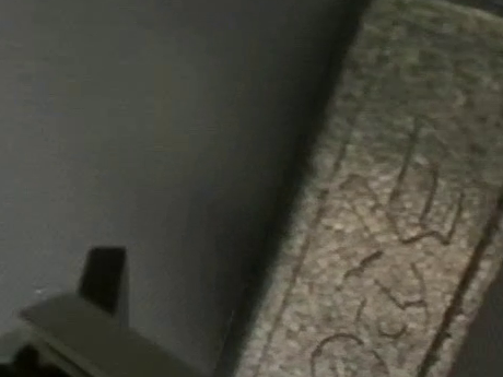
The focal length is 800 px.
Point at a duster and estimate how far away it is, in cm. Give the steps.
Position in the image: (419, 203)
Edge pixels: (301, 170), (500, 267)
Size in the image = √((500 − 301)² + (267 − 170)²) = 221 px
Actual size ≈ 5.5 cm
Depth = focal length × actual size ÷ size in the image = 800 × 5.5 ÷ 221 = 19.9 cm
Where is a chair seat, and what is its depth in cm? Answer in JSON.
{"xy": [35, 149], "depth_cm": 22.2}
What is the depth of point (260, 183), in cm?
21.8
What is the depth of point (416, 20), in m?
0.192
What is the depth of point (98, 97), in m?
0.216
